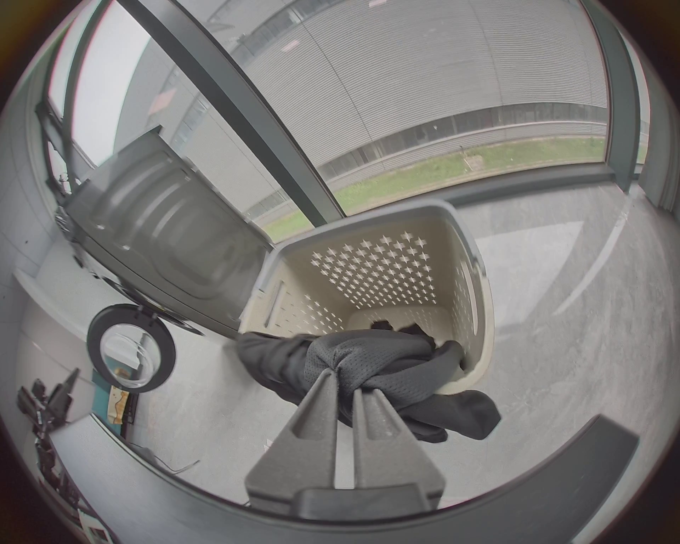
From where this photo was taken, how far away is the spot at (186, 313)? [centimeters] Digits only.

38.7

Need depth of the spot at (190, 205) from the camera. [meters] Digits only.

0.430

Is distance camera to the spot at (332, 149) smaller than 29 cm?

No

